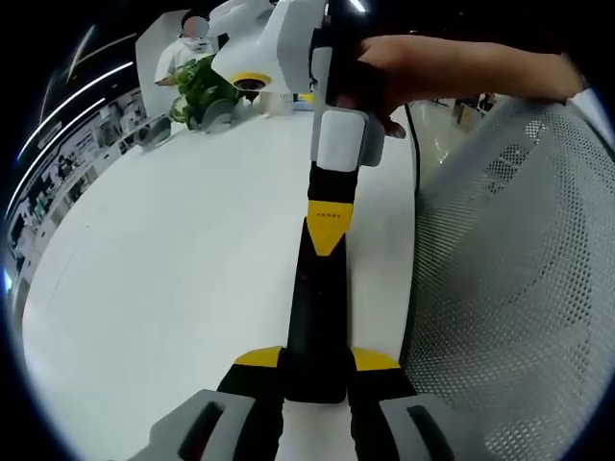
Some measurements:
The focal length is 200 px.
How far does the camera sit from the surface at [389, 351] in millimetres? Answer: 116 millimeters
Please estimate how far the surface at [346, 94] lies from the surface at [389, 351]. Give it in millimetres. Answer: 150 millimeters
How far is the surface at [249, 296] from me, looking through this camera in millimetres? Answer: 149 millimeters
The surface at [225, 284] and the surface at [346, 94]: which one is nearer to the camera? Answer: the surface at [346, 94]
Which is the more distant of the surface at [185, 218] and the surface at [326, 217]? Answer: the surface at [185, 218]
